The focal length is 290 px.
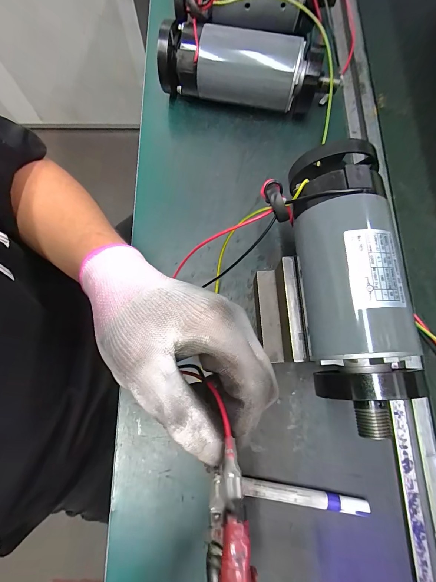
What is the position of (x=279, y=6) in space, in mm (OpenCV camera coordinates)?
(85, -395, 396)

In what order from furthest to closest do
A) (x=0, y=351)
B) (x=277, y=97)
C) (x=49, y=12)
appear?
(x=49, y=12) > (x=277, y=97) > (x=0, y=351)

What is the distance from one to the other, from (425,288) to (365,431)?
0.23 m

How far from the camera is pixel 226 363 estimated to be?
0.483ft

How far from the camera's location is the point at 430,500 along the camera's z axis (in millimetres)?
293

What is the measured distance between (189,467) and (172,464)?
19mm

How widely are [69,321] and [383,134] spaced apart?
0.49 m

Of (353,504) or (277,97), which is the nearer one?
(353,504)

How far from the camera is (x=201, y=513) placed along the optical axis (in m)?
0.29

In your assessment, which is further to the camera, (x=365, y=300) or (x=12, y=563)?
(x=12, y=563)

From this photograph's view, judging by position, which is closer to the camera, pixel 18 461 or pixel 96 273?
pixel 96 273

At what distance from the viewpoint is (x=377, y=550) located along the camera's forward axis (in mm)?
287

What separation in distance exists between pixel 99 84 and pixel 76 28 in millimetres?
199

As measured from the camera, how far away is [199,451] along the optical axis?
141 millimetres

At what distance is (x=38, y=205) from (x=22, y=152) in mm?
54

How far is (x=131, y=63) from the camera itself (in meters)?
1.04

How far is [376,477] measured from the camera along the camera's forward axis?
0.30 metres

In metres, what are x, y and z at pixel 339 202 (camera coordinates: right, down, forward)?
(0.100, -0.073, 0.234)

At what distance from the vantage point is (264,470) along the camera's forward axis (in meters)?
0.30

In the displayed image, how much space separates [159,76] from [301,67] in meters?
0.19

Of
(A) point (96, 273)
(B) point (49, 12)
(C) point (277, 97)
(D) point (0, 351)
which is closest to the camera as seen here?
(A) point (96, 273)

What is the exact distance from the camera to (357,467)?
0.998 ft

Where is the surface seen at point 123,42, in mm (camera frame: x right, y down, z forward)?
(-323, -850, 978)
